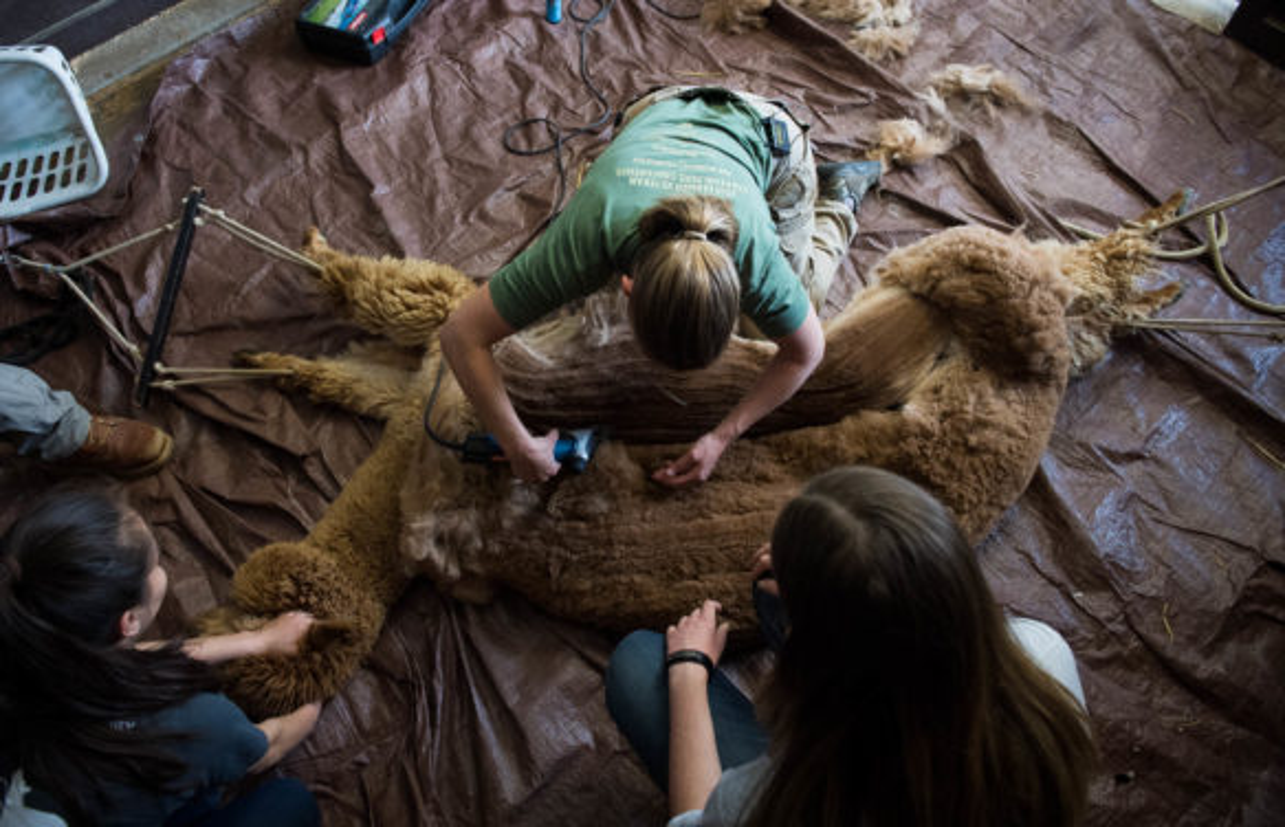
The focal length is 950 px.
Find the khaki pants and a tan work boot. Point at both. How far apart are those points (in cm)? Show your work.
Khaki pants: at (791, 199), depth: about 174.8 cm
Tan work boot: at (122, 447), depth: about 174.3 cm
Gap in the image plane: about 131.0 cm
Depth gap = 174.8 - 174.3 = 0.5 cm
Distance = sqrt(gap in the image plane^2 + depth gap^2) = sqrt(131.0^2 + 0.5^2) = 131.0 cm
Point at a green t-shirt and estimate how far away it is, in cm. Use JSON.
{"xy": [636, 188], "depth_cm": 131.9}
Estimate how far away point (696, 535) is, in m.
1.51
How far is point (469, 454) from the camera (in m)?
1.52
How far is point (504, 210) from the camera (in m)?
2.15
